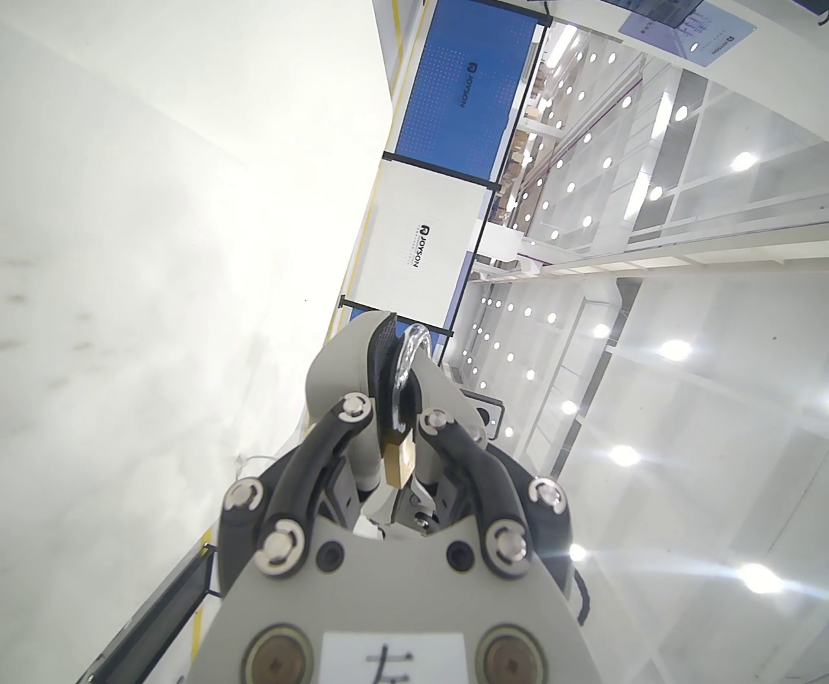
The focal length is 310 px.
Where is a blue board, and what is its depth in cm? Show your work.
Pixel: (476, 48)
Opposite edges: (417, 72), (513, 99)
Size in pixels = sqrt((513 - 417)**2 + (99 - 72)**2) = 100 px
Real size ~ 87.3 cm
Depth = focal length * real size / size in pixels = 310 * 87.3 / 100 = 270.6 cm
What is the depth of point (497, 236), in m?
9.988
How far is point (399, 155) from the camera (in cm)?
279.8
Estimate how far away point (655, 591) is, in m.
6.223
